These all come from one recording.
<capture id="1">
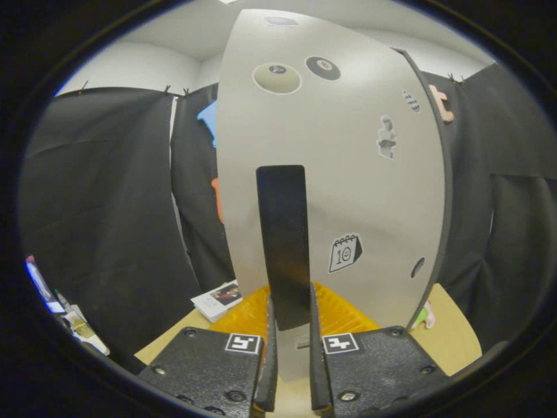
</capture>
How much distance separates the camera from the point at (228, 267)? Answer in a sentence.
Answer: It's about 89.2 cm away.
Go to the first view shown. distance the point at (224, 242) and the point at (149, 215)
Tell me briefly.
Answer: approx 42.7 cm
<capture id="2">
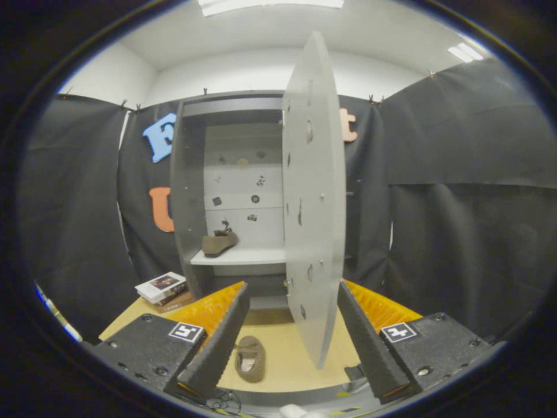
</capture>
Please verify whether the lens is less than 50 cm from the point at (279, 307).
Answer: Yes.
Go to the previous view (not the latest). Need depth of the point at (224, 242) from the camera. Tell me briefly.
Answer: About 87.2 cm from the camera.
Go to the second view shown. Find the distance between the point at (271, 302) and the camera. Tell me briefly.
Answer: Roughly 24.4 cm.
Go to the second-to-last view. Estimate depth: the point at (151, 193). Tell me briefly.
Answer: Approximately 81.7 cm.
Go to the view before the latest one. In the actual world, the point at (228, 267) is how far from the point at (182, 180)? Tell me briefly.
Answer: Roughly 55.8 cm.
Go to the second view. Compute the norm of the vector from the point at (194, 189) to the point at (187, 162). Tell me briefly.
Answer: 5.1 cm or so.
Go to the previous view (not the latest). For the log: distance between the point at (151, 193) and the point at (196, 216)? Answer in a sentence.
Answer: I'd say 29.0 cm.
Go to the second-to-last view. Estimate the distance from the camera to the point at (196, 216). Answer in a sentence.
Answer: Its depth is about 88.7 cm.
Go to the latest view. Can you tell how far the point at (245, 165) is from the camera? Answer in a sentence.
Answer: The point at (245, 165) sits about 31.6 cm away.
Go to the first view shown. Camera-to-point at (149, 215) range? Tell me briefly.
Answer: 81.0 cm.
